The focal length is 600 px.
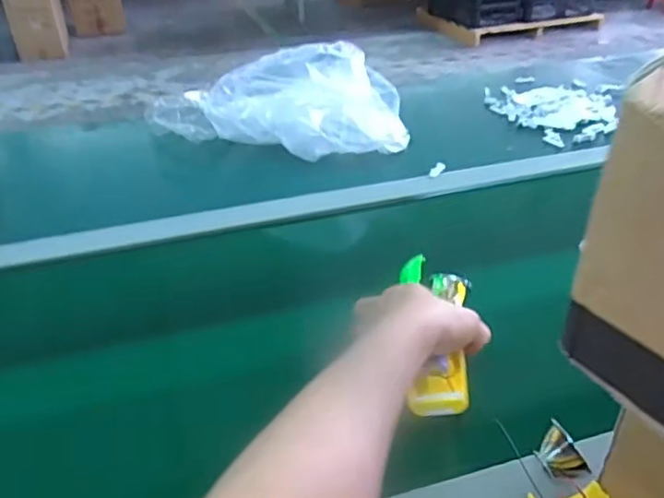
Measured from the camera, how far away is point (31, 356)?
36.70 inches

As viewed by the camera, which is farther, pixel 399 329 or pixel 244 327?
pixel 244 327

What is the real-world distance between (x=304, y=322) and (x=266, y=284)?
0.101 meters

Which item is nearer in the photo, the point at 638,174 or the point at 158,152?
the point at 638,174

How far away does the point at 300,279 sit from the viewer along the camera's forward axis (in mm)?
1106

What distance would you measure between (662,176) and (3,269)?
2.934ft

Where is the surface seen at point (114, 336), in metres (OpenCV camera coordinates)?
(-0.362, 0.145, 1.007)

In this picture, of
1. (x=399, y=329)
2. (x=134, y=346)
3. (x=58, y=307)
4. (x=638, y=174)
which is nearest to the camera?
(x=638, y=174)

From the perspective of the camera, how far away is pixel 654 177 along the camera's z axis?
13.2cm

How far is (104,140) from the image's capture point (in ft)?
3.370

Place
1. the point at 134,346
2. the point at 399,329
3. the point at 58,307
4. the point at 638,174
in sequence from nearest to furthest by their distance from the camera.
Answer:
the point at 638,174, the point at 399,329, the point at 58,307, the point at 134,346

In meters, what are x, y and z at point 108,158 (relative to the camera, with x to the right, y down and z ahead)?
(-0.383, -0.156, 1.036)

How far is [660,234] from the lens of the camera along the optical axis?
0.136m

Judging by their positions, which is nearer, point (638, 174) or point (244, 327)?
point (638, 174)

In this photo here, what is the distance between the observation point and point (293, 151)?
35.78 inches

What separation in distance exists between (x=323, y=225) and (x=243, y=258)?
0.510ft

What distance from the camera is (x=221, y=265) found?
1071 millimetres

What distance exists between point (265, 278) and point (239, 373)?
0.636 ft

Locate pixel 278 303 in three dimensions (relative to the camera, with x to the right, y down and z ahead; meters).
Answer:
(-0.098, 0.101, 1.112)

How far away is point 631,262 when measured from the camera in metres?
0.145

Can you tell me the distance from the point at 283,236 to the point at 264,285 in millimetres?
99

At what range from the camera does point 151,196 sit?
1.076 m

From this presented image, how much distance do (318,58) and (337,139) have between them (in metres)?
0.123
